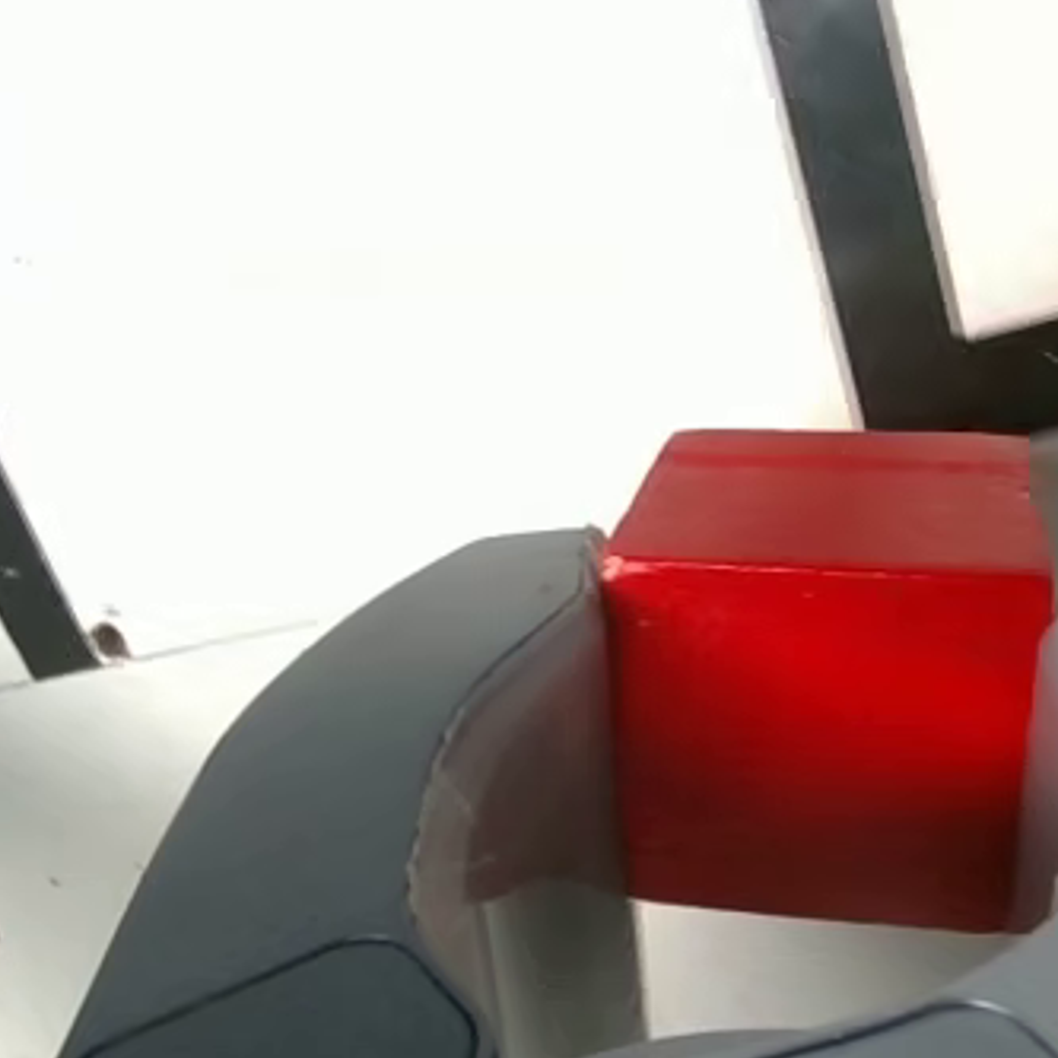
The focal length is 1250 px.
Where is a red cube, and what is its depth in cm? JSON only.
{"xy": [830, 602], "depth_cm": 11.0}
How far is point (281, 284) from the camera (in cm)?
21.9
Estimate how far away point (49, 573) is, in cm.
26.0
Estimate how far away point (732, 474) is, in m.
0.129
